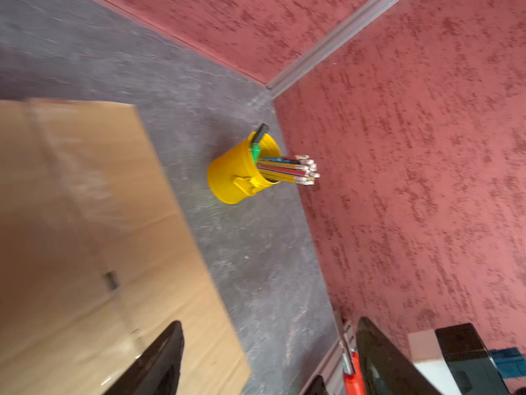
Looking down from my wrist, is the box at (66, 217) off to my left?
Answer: yes
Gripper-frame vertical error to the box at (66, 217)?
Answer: The gripper should go 2.2 centimeters up.
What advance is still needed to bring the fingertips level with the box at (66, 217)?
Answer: Around 5.1 centimeters to go.
